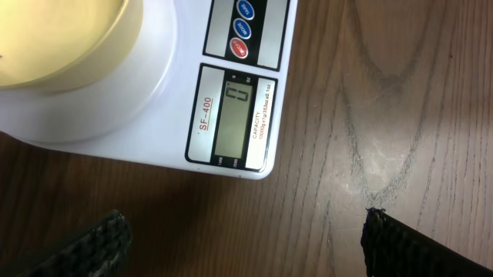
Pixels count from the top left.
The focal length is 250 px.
**Question:** Teleop here — fingers closer to the pale yellow bowl at [54, 60] or the scale at [180, 112]?
**Answer:** The scale

**Question:** Sideways move to line up with the display at [236, 99], please. (Unit: millimetres) No need to be exact.
**Answer:** 7 millimetres to the left

**Question:** How much should the hand move up or down, in its own frame, to line up with the display at [236, 99]? (Unit: millimetres) No need to be exact.
**Answer:** 20 millimetres up

**Question:** what is distance of the display at [236, 99] to the camera
(Unit: millimetres) No need to be exact.
**Answer:** Around 175 millimetres

